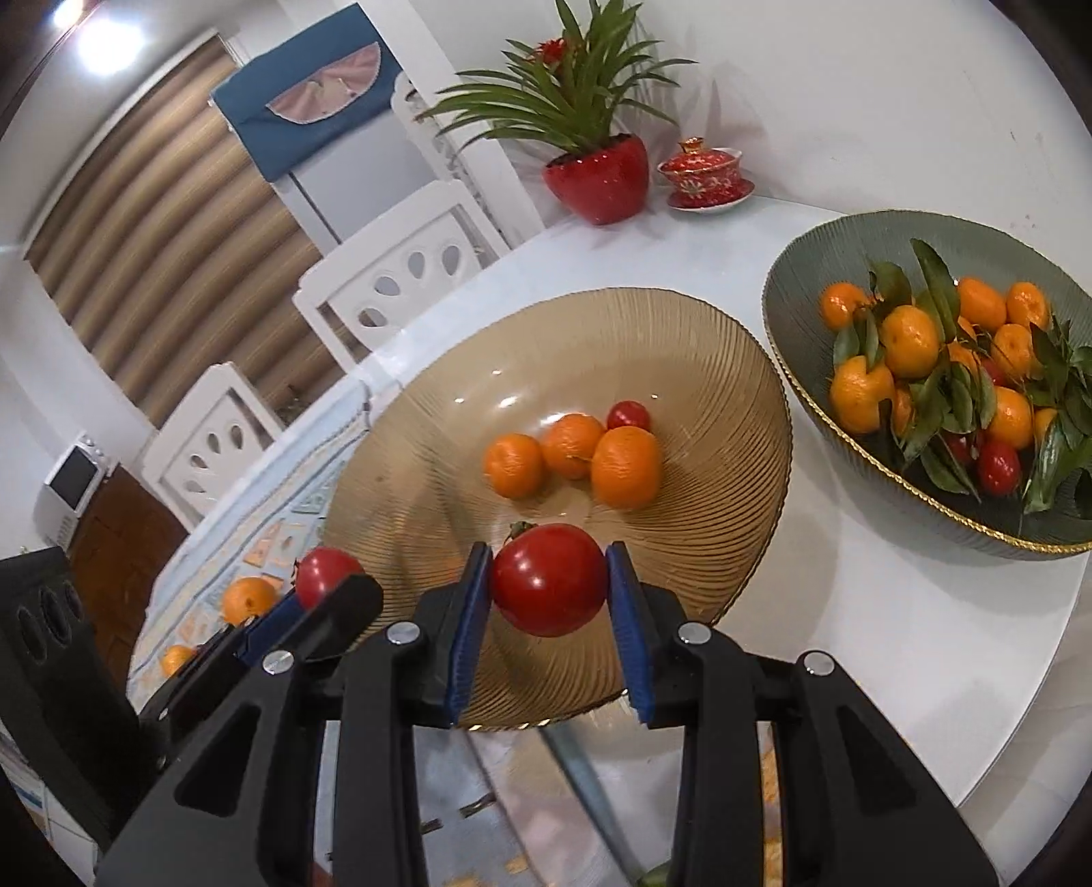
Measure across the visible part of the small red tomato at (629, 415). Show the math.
Physical size ≈ 2.5 cm
Endpoints: (608, 414), (650, 416)
Size in pixels = √((650 − 608)² + (416 − 414)²) = 42 px
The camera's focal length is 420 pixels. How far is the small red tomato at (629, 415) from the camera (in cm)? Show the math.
Distance = focal length × physical size ÷ size in pixels = 420 × 2.5 ÷ 42 = 25.0 cm
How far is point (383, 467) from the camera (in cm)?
29.0
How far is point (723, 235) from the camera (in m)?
0.405
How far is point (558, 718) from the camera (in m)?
0.113
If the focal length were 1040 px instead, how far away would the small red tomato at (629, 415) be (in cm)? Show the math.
Distance = focal length × physical size ÷ size in pixels = 1040 × 2.5 ÷ 42 = 61.9 cm
